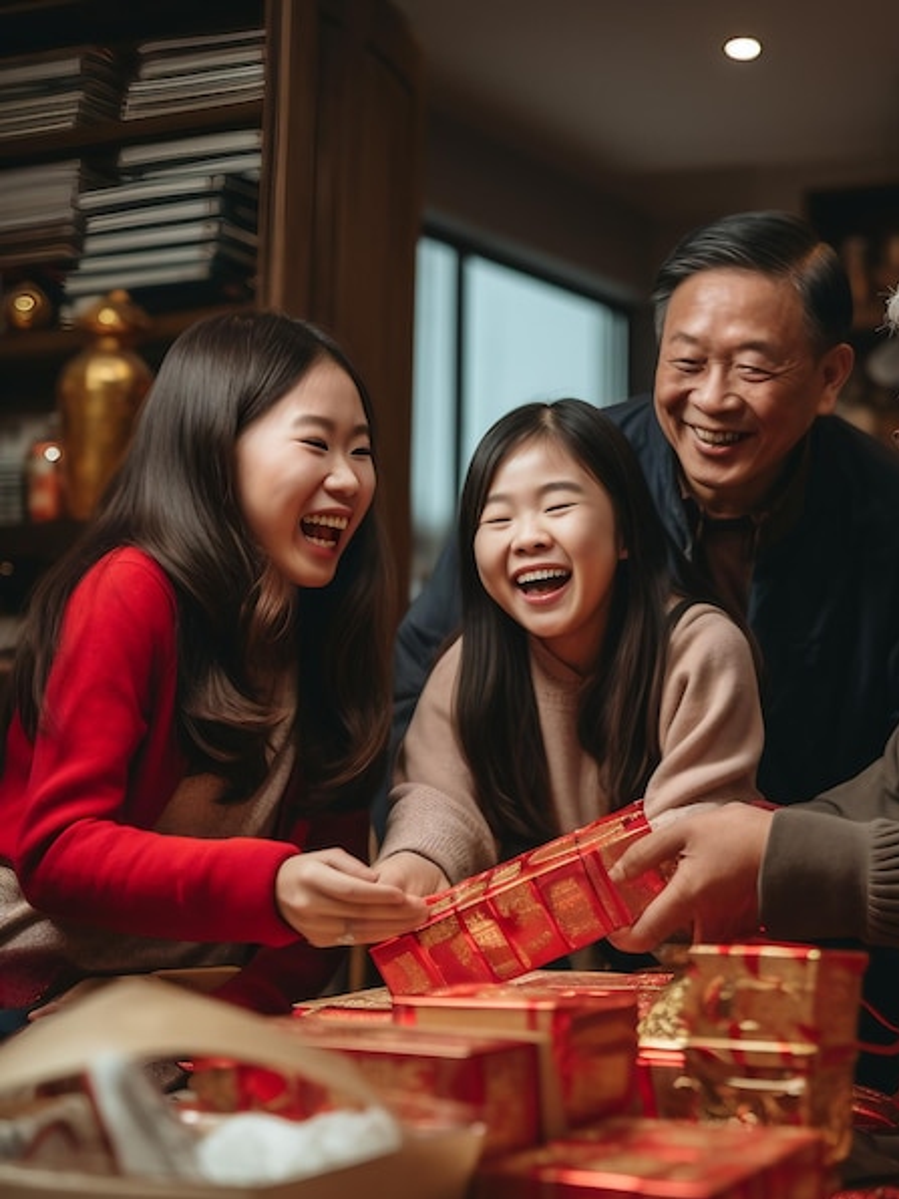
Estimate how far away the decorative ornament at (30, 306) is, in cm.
367.8
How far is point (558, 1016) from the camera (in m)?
0.917
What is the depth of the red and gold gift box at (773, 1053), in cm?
94.6
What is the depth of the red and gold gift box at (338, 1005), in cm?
118.8
